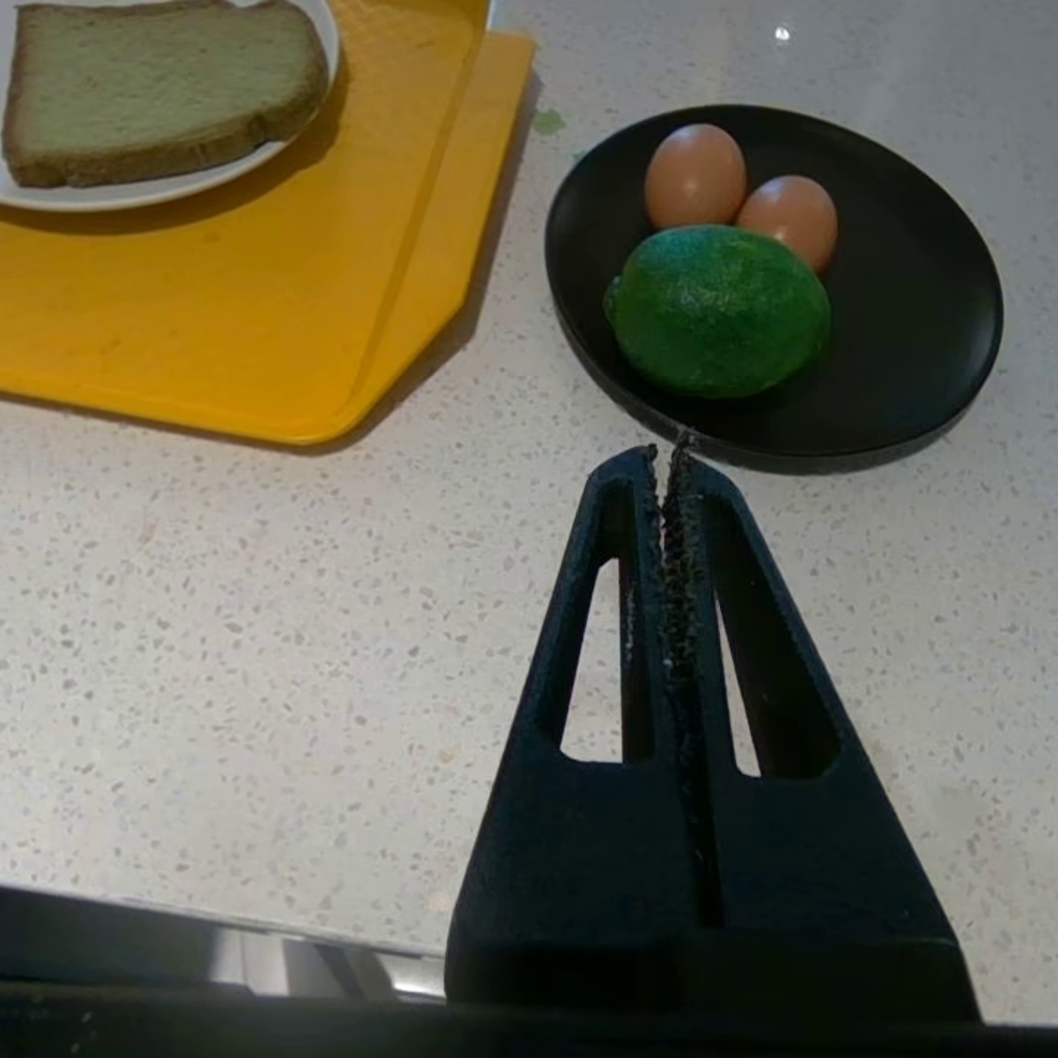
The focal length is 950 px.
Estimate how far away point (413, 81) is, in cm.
46.8
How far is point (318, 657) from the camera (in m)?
0.33
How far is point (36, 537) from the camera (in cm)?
33.9
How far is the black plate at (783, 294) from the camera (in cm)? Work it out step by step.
True span ≈ 20.0 cm
Edge pixels: (555, 197), (985, 381)
Span in pixels = √((985 - 555)² + (381 - 197)²) = 468 px
Depth = focal length · true span / span in pixels = 950 · 20.0 / 468 = 40.6 cm
